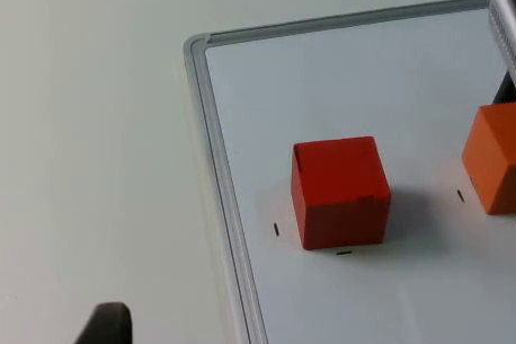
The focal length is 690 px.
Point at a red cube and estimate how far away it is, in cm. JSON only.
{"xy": [340, 192], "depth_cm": 41.0}
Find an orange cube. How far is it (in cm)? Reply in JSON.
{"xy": [496, 158], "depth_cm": 43.0}
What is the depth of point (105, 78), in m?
0.581
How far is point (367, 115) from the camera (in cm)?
52.2
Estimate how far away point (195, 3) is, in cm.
63.8
